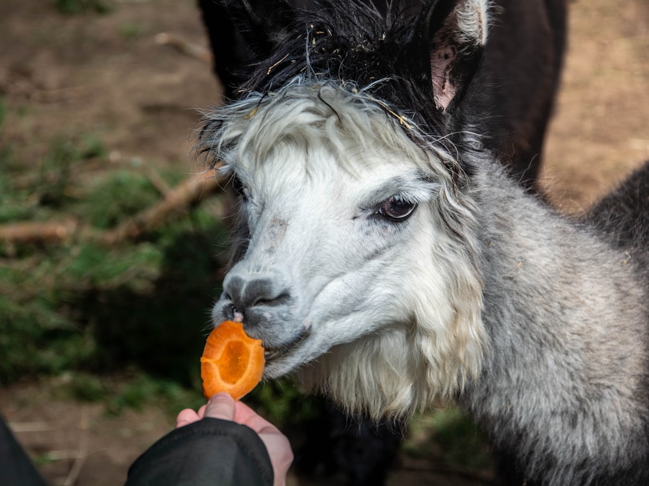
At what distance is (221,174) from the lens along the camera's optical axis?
2.44m

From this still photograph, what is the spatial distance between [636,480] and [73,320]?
344cm

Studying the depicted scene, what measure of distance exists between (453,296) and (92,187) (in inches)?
161

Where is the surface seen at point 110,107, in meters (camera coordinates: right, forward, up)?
(-1.99, 6.71, 1.26)

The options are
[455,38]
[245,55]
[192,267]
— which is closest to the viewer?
[455,38]

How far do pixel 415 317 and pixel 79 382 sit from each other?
2.72 metres

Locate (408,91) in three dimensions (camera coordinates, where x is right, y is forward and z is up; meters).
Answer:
(0.25, 2.12, 0.45)

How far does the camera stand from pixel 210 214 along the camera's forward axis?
5472 millimetres

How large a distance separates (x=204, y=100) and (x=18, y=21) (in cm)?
300

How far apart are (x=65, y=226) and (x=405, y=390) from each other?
11.6ft

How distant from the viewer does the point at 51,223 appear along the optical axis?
5.19m

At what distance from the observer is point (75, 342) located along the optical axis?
176 inches

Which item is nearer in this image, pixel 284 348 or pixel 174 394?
pixel 284 348

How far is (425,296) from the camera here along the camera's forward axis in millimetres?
2231

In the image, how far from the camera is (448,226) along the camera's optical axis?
7.36 ft

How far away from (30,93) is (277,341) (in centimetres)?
580

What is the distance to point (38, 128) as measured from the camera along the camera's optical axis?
6.36 m

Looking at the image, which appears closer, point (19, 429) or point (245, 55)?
point (245, 55)

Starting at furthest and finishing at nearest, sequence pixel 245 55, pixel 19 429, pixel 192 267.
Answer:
pixel 192 267, pixel 19 429, pixel 245 55

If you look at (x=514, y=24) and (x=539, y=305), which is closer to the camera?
(x=539, y=305)

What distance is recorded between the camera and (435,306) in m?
2.23

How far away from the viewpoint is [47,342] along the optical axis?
4452 mm

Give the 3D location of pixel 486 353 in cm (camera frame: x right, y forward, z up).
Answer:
(52, 233, -36)
